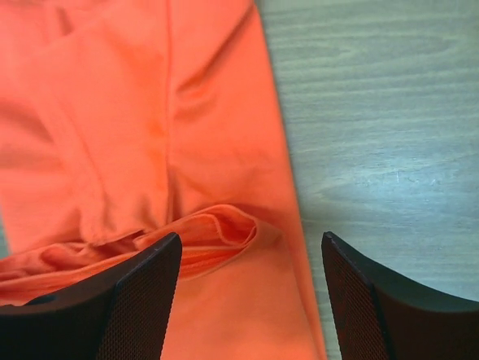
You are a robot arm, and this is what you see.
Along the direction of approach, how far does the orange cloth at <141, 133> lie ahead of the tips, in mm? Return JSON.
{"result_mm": 106}

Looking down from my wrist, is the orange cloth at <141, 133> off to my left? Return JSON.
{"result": true}

